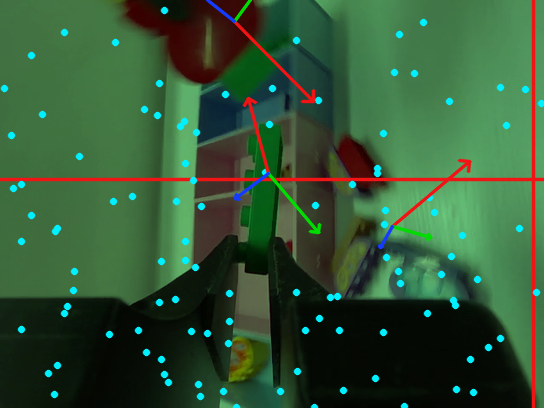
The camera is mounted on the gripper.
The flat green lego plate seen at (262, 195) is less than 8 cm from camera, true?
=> no
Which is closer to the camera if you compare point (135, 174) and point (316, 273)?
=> Point (316, 273) is nearer.
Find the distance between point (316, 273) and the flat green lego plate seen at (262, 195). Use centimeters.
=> roughly 21.3 cm
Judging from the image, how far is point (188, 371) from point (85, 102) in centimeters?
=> Somewhere around 61.5 cm.
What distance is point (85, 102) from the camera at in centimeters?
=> I'd say 56.1 cm.
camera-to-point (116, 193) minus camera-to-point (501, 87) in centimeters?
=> Roughly 29.4 cm farther from the camera.
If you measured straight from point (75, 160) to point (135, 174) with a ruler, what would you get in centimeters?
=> About 10.4 cm.
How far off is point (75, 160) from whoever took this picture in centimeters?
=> Close to 53.5 cm.
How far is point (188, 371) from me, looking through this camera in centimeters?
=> Estimated at 6.1 cm.
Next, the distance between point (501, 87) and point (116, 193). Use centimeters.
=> 55.5 cm
